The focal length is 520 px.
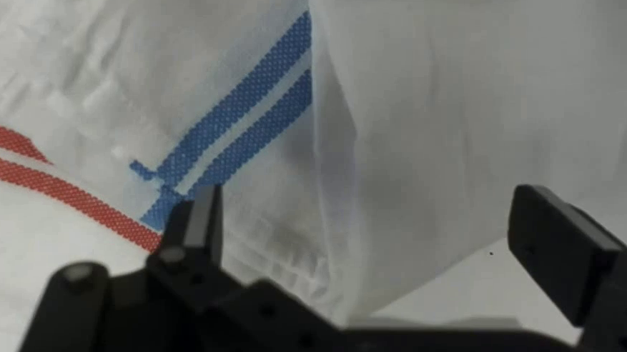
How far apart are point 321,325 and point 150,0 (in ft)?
0.409

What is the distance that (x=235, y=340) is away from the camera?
0.092m

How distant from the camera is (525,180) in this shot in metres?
0.216

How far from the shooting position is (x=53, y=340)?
8.7 cm

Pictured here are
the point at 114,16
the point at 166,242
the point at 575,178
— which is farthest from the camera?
the point at 575,178

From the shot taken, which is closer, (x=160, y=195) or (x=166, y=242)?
(x=166, y=242)

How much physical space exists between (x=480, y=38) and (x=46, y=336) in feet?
0.523

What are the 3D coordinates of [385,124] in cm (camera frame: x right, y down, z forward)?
(2.5, -1.8, 18.7)

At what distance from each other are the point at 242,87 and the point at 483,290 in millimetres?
155

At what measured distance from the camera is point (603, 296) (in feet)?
0.344

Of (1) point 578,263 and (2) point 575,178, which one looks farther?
(2) point 575,178

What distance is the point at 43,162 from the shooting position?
202 mm

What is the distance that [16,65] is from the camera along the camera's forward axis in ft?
0.568

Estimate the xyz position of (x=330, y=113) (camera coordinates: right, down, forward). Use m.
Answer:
(0.006, -0.023, 0.188)

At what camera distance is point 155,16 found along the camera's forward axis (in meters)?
0.169

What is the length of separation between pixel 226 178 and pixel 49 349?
0.123 metres

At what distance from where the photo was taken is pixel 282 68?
18.5cm
